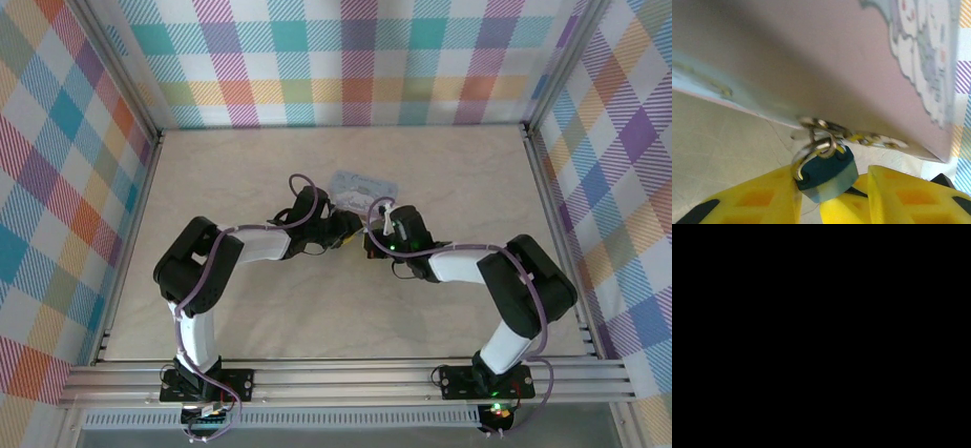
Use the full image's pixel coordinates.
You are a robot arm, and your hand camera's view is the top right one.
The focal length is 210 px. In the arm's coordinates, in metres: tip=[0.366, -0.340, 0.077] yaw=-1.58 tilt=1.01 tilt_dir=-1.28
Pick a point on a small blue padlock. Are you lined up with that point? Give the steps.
Small blue padlock: at (826, 173)
Where the gripper would land if lowered vertically: (835, 175)
Offset right in the image: about -0.006 m
Offset up in the image: about 0.005 m
Image right, in the arm's axes = (cos(yaw), sin(yaw)) = (cos(-1.58), sin(-1.58)) = (-0.009, -1.000)
Image up, in the arm's axes = (-sin(yaw), cos(yaw)) = (1.000, -0.009)
Move = offset right * image right + offset up * image up = -0.006 * (-0.009, -1.000) + 0.005 * (1.000, -0.009) = (0.005, 0.006) m
New position = tip + move = (0.366, -0.340) + (0.005, 0.006) = (0.371, -0.334) m
Length of the move = sqrt(0.005^2 + 0.006^2) = 0.008 m
Lined up (within 0.02 m)? 0.008 < 0.02, so yes
